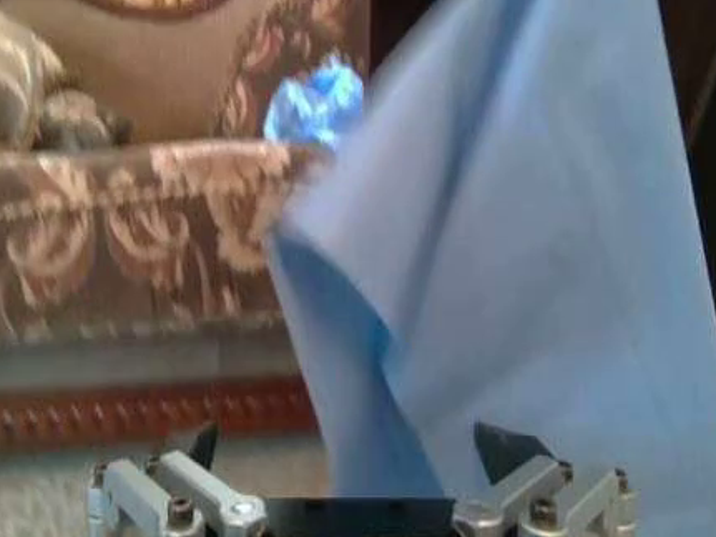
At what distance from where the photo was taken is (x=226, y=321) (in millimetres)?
884

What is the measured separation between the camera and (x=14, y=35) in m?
1.249

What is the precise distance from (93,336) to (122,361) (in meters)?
0.076

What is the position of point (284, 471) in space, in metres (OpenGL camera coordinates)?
(-0.145, -0.299, -1.059)

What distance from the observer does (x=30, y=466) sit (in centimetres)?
102.3

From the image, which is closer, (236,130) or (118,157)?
(118,157)

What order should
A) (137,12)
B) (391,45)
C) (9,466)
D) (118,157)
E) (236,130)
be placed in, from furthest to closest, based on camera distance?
(137,12), (236,130), (9,466), (118,157), (391,45)

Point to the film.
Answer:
(557, 268)

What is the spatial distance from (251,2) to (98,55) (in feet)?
1.589

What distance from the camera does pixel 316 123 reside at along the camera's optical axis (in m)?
1.203

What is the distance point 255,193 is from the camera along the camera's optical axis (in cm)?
88.3

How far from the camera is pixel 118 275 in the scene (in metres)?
0.838

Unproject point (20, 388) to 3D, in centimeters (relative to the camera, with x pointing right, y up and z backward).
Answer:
(-60.4, -16.1, -91.8)

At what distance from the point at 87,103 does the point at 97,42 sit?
8.90 inches

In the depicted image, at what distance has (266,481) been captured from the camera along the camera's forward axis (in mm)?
1025

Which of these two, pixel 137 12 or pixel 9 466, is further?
pixel 137 12

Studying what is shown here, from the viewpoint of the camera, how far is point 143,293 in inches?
33.39

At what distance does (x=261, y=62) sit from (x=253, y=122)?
12.8 cm
